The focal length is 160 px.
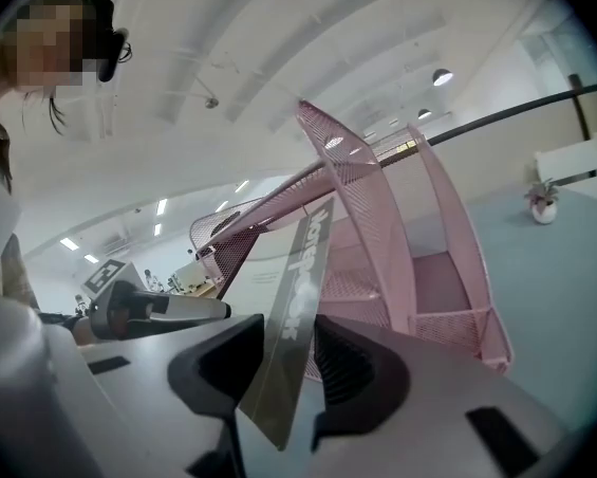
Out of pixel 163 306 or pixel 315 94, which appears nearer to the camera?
pixel 163 306

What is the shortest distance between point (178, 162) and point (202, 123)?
1.046 metres

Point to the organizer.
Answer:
(446, 268)

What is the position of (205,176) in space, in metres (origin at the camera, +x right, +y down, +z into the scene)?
(-1.741, -1.192, 2.600)

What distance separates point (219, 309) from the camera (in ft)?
0.443

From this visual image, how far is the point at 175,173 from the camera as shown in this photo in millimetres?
2178

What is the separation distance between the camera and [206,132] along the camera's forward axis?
2.544 m

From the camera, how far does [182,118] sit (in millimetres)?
2034

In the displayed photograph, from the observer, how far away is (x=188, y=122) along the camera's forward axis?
7.266 feet

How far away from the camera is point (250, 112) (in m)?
2.894

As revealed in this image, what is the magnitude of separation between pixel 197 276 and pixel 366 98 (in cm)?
548.3

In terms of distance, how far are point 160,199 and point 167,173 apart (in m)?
0.460

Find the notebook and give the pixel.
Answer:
(297, 311)

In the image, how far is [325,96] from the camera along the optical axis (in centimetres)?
315.0

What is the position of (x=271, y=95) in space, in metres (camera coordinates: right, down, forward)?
(-0.545, -3.078, 2.690)

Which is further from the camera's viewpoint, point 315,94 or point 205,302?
point 315,94

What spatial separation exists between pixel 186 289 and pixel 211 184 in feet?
7.033

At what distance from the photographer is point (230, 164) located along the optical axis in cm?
302.2
